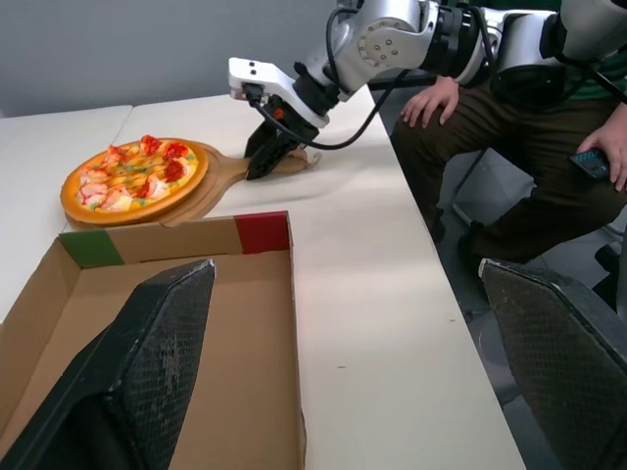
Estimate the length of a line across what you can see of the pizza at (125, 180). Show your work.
Actual size ≈ 15.3 cm
Opposite edges: (62, 199), (206, 158)
Apparent size = √((206 − 62)² + (199 − 158)²) = 150 px
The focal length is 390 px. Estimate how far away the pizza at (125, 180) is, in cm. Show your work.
Depth = focal length × actual size ÷ apparent size = 390 × 15.3 ÷ 150 = 39.8 cm
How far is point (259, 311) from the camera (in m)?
0.32
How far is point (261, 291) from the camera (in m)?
0.34
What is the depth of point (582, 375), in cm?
6.5
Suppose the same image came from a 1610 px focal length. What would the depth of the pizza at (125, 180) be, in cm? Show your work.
Depth = focal length × actual size ÷ apparent size = 1610 × 15.3 ÷ 150 = 164.2 cm
